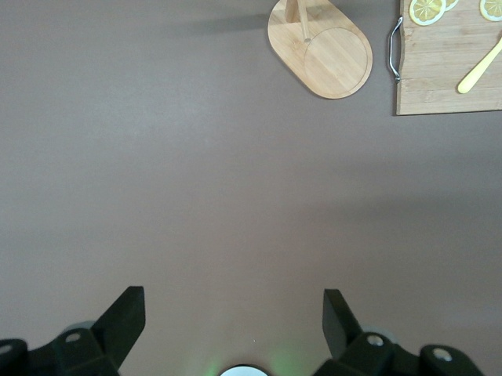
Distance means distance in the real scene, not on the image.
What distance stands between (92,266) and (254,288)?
36.1 centimetres

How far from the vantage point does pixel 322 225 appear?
0.64 meters

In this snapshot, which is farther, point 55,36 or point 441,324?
point 441,324

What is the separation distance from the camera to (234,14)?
56.7cm

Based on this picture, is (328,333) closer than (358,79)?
Yes

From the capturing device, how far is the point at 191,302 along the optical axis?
67.9cm

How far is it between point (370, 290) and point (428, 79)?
44.3 cm

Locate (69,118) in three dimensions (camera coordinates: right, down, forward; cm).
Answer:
(-37.0, -14.9, 61.0)

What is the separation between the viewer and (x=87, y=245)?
0.66 m

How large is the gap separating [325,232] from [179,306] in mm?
362

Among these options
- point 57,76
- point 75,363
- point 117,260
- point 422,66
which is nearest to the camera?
point 75,363

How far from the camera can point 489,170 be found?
1.994 ft

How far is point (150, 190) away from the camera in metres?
0.63

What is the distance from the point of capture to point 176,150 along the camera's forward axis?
2.022 feet

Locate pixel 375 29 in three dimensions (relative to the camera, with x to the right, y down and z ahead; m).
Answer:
(0.229, -0.304, 0.564)

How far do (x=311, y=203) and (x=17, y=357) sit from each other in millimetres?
567

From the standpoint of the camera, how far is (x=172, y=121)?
1.988 ft
